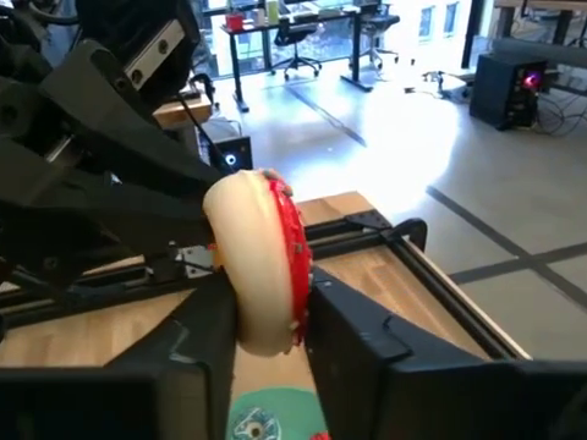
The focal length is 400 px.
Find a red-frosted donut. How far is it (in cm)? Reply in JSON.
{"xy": [262, 264], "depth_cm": 9.0}
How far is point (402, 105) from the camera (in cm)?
355.9
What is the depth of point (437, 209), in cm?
220.2
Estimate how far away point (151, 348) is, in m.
0.063
